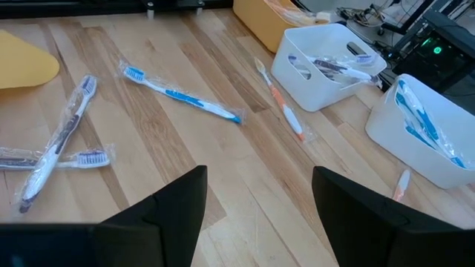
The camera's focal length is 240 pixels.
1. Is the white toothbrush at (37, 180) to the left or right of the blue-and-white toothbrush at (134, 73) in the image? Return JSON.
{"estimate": "left"}
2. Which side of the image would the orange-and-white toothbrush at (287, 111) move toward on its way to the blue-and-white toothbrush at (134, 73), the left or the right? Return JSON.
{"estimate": "left"}
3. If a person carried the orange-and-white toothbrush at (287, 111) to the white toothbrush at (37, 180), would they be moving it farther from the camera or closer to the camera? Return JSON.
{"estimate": "closer"}
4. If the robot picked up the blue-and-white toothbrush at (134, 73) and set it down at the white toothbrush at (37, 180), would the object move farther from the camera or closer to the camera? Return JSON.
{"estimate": "closer"}
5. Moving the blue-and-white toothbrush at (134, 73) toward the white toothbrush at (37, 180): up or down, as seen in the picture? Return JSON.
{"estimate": "down"}
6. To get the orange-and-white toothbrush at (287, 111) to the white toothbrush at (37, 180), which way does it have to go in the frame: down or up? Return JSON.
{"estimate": "down"}
